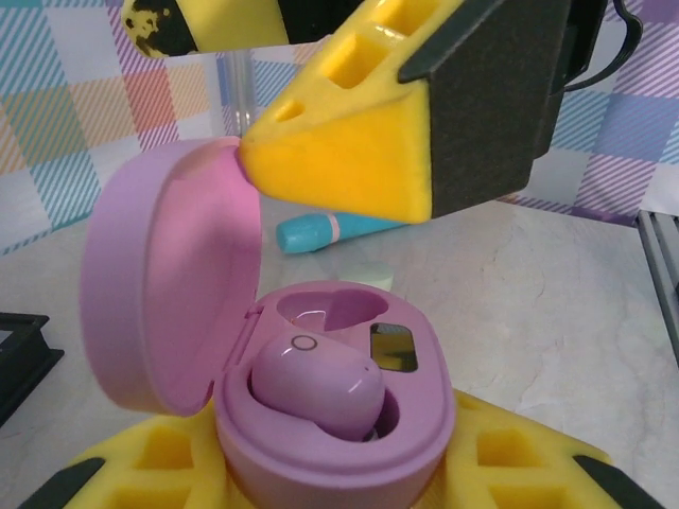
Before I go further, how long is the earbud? 20 mm
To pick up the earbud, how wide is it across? 12 mm
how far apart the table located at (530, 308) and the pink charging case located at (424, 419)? 415 mm
